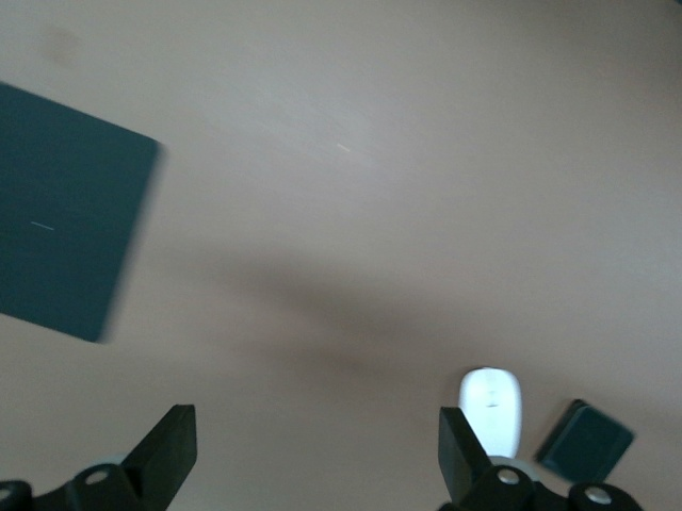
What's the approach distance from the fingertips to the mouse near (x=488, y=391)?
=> The mouse near (x=488, y=391) lies ahead of the gripper tips, along the gripper axis, by 24.8cm.
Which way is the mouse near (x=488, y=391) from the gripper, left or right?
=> To reach the mouse near (x=488, y=391), the hand has to go right.
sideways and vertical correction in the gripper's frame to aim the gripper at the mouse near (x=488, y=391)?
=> The sideways and vertical offset from the gripper's axis to the mouse near (x=488, y=391) is 15.7cm to the right and 9.3cm down.
